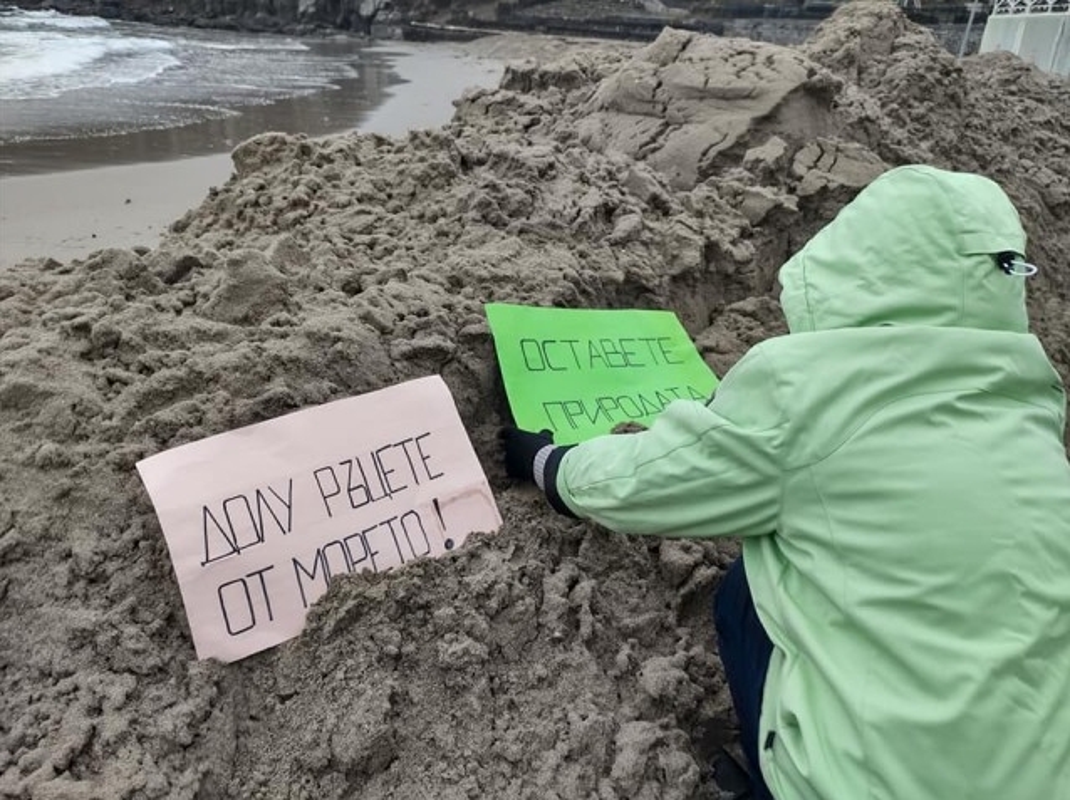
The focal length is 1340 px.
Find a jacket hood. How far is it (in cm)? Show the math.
Location: (911, 259)
Opposite edges: (780, 284), (1023, 237)
Size in the image = √((1023 - 780)² + (284 - 237)²) = 248 px
Physical size ≈ 27.8 cm
Distance from the camera = focal length × physical size / size in the image = 1340 × 27.8 / 248 = 150.2 cm
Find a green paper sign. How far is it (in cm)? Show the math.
Location: (594, 368)
Opposite edges: (498, 361), (715, 376)
Size in the image = √((715 - 498)² + (376 - 361)²) = 218 px
Physical size ≈ 35.5 cm
Distance from the camera = focal length × physical size / size in the image = 1340 × 35.5 / 218 = 218.2 cm
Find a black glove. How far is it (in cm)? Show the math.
Location: (535, 462)
Opposite edges: (510, 428), (574, 515)
Size in the image = √((574 - 510)² + (515 - 428)²) = 108 px
Physical size ≈ 15.6 cm
Distance from the camera = focal length × physical size / size in the image = 1340 × 15.6 / 108 = 193.6 cm
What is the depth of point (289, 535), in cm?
175.3
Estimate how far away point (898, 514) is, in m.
1.45
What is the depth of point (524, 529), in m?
1.86
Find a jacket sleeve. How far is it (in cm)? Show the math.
Location: (686, 465)
Opposite edges: (559, 509), (784, 431)
Size in the image = √((784 - 559)² + (509 - 431)²) = 238 px
Physical size ≈ 27.8 cm
Distance from the camera = focal length × physical size / size in the image = 1340 × 27.8 / 238 = 156.5 cm
